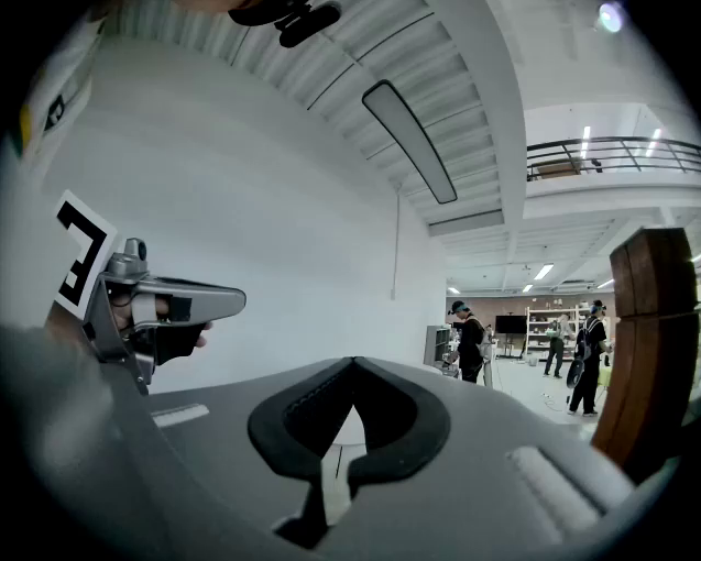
Along the camera's depth axis, how much farther is pixel 403,180 than pixel 217,359?
My estimate is 0.94 meters.
Of pixel 258,152 and pixel 417,237, which sits deeper in the scene?
Pixel 417,237 is the farther one.
What's farther from the viewpoint: pixel 370,317 or pixel 390,304?
Pixel 390,304 lies farther out.
Distance, pixel 217,359 to pixel 403,180?
Around 1.98 meters, point to point.
